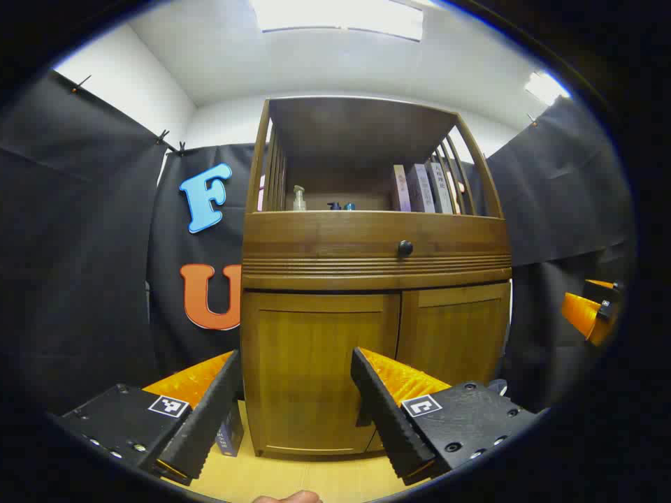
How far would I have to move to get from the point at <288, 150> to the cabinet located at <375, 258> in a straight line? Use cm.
56.4

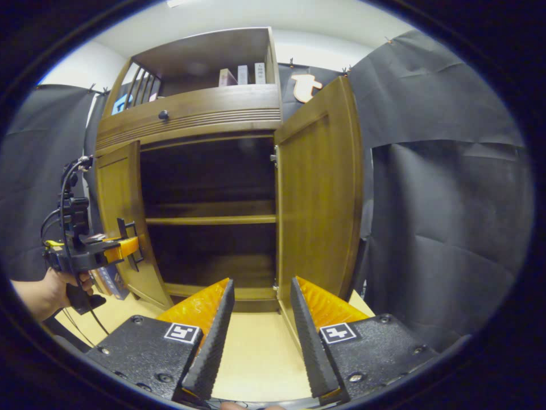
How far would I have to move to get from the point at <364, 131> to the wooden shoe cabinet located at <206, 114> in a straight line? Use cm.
88.0

